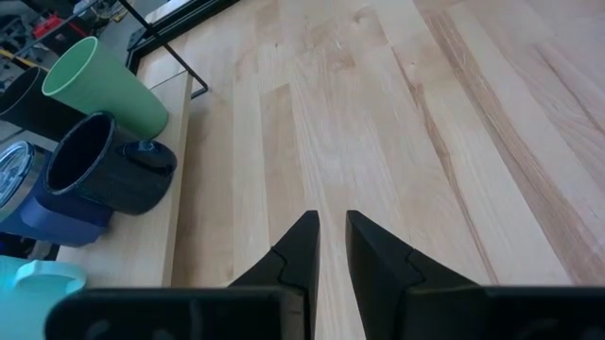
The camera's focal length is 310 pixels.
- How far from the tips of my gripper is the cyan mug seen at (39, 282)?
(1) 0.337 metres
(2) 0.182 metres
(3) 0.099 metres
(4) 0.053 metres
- 1
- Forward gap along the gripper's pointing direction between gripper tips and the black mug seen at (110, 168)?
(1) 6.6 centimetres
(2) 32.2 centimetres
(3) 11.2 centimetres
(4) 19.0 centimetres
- 4
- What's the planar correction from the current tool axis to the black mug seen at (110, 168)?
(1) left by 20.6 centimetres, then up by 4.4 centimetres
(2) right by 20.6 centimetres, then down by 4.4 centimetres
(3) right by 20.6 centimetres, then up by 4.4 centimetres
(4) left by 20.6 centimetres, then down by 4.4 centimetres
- 4
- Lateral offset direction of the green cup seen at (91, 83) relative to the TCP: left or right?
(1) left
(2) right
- 1
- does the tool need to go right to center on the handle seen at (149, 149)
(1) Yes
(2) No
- 2
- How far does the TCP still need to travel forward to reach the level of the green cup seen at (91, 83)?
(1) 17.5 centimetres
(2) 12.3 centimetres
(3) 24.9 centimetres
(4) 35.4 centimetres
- 3
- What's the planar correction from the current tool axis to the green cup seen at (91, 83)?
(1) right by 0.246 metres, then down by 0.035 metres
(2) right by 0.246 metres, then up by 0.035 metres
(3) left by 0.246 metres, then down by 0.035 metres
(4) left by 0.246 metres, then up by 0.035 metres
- 4
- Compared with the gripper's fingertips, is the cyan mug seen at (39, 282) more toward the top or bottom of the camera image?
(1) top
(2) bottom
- 2
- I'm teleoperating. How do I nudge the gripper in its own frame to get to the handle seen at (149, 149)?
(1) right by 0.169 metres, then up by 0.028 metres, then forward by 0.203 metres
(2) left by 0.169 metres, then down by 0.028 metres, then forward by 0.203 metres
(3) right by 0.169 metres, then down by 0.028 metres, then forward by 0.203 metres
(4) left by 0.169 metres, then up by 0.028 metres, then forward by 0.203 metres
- 2
